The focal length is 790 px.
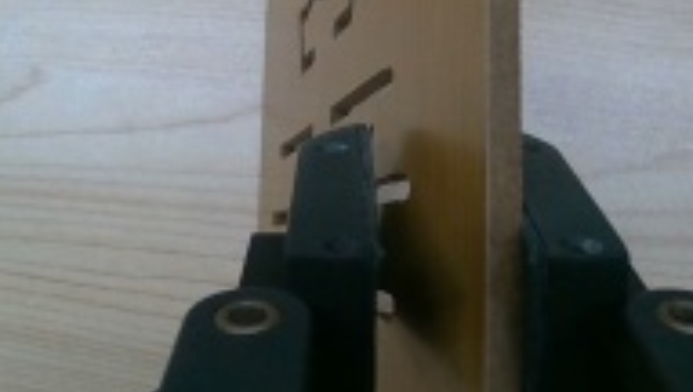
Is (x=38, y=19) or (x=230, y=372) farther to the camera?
(x=38, y=19)

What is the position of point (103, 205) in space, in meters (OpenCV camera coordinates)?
(-0.065, 0.002, 0.213)

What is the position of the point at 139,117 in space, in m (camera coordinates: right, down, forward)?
(-0.056, -0.021, 0.214)

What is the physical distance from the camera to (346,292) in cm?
7.8

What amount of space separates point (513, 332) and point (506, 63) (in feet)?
0.085

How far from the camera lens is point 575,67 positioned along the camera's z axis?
8.22 inches

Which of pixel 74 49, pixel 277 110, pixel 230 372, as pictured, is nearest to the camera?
pixel 230 372

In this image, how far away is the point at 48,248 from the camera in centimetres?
21.3

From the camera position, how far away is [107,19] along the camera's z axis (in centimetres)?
21.7

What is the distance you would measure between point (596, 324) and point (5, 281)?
0.179 m

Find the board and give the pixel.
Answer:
[408, 38]

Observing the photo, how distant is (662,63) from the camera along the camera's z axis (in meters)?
0.208

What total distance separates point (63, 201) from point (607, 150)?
146 mm

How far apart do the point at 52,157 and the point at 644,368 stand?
18.2 centimetres

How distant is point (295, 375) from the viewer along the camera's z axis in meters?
0.066

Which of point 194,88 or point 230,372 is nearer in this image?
point 230,372

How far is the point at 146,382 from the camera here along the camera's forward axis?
0.209 m

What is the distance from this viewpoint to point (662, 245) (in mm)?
204
